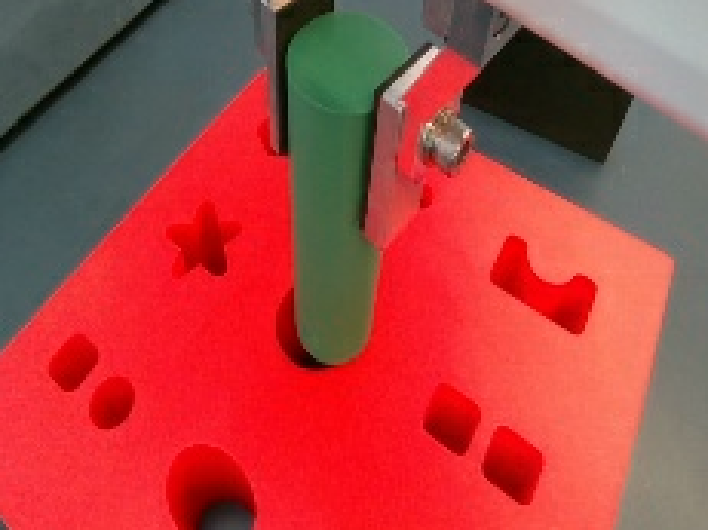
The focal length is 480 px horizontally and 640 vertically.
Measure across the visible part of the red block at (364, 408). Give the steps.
Real size ≈ 24.5 cm
Opposite edges: (25, 328), (628, 471)
Apparent size = sqrt((628 - 25)^2 + (471 - 328)^2) = 620 px
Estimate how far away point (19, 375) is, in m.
0.200
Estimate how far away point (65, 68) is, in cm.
36.6
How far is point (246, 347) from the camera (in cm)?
20.2
